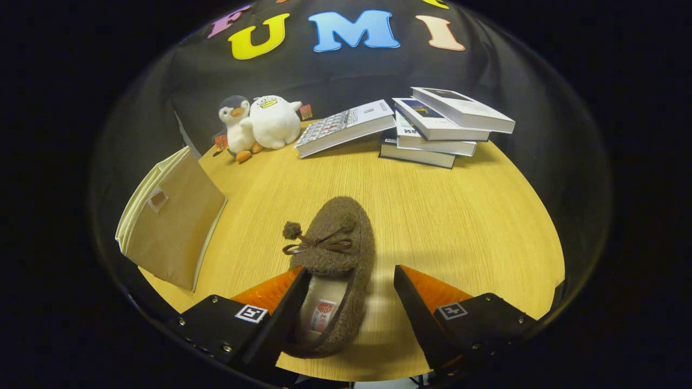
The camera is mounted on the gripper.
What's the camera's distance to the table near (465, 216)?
252 mm.
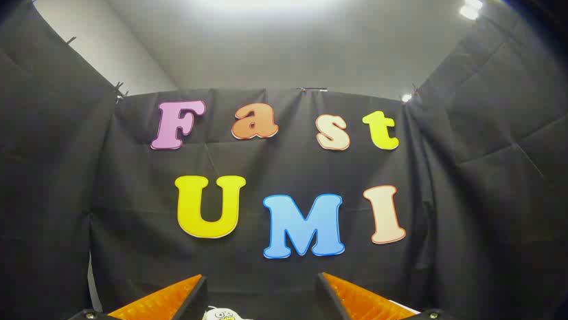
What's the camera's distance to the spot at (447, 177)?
868 mm.
